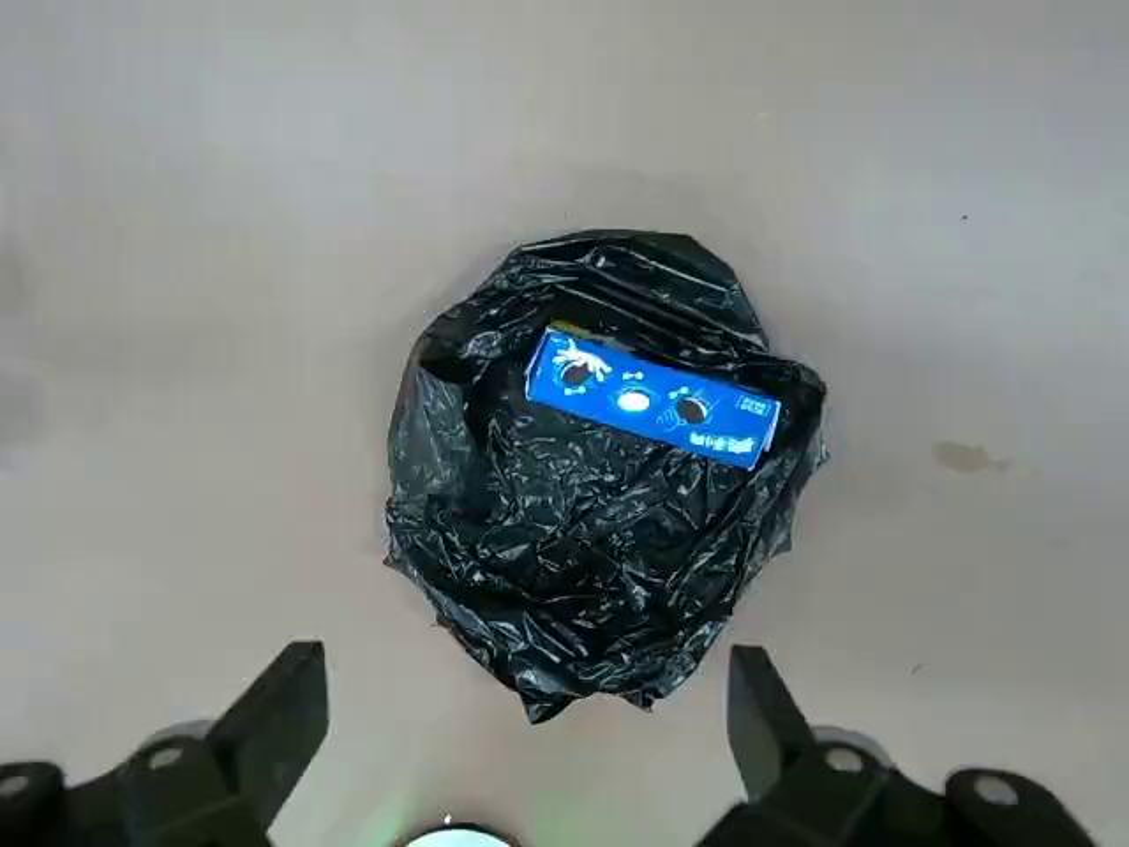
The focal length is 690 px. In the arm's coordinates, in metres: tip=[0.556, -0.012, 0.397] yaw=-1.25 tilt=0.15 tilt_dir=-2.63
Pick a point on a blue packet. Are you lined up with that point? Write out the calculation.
Blue packet: pixel (577, 374)
Going straight down, the gripper lands at: (549, 377)
Offset right in the picture ≈ 0.019 m
Offset up in the picture ≈ 0.002 m
Picture right, in the arm's axes = (cos(yaw), sin(yaw)) = (cos(-1.25), sin(-1.25)) = (0.315, -0.949)
Picture up, in the arm's axes = (-sin(yaw), cos(yaw)) = (0.949, 0.315)
Move = offset right × picture right + offset up × picture up = 0.019 × (0.315, -0.949) + 0.002 × (0.949, 0.315) = (0.008, -0.017) m
Target = tip + move = (0.556, -0.012) + (0.008, -0.017) = (0.564, -0.029) m
Distance to move = √(0.008² + (-0.017)²) = 0.019 m
Lined up (within 0.02 m)? 0.019 < 0.02, so yes
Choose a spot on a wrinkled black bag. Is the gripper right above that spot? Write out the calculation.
Wrinkled black bag: pixel (586, 554)
Going straight down, the gripper lands at: (549, 377)
Offset right in the picture ≈ 0.028 m
Offset up in the picture ≈ -0.164 m
Picture right, in the arm's axes = (cos(yaw), sin(yaw)) = (cos(-1.25), sin(-1.25)) = (0.315, -0.949)
Picture up, in the arm's axes = (-sin(yaw), cos(yaw)) = (0.949, 0.315)
Move = offset right × picture right + offset up × picture up = 0.028 × (0.315, -0.949) + (-0.164) × (0.949, 0.315) = (-0.147, -0.078) m
Target = tip + move = (0.556, -0.012) + (-0.147, -0.078) = (0.409, -0.090) m
Distance to move = √((-0.147)² + (-0.078)²) = 0.166 m
Lined up (within 0.02 m)? 0.166 ≥ 0.02, so no
